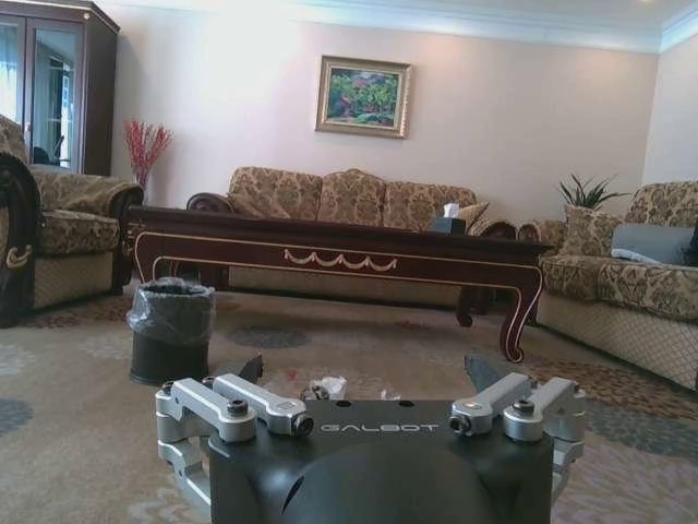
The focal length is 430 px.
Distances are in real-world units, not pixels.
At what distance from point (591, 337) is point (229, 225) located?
5.761ft

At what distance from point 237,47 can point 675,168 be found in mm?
3829

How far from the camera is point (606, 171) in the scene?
12.529 feet

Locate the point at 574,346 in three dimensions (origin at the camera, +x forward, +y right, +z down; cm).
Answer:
(217.9, 118.3, 42.3)

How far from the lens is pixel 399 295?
292.1cm

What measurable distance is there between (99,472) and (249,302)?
183.1cm

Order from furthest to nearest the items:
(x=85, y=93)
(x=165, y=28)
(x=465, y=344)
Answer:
(x=165, y=28)
(x=85, y=93)
(x=465, y=344)

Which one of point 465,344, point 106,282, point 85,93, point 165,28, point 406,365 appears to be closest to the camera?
point 406,365

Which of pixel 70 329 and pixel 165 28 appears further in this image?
pixel 165 28

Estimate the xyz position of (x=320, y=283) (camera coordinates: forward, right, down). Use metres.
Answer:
(2.834, -0.157, 0.125)

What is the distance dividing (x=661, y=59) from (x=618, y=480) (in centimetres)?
426.9

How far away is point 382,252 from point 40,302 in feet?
4.769

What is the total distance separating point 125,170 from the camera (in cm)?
374.8

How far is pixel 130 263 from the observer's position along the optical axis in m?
2.449

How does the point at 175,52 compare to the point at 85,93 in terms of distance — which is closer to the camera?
the point at 85,93

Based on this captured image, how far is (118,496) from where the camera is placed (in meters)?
0.710

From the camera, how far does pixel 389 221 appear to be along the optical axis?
3441 mm

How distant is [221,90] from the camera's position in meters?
3.744

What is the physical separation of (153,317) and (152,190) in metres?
2.990

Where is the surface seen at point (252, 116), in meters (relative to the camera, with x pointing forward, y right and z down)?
(3.763, -0.807, -1.308)

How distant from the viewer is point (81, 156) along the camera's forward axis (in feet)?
11.031

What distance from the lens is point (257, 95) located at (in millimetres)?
3750

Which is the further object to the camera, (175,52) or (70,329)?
(175,52)
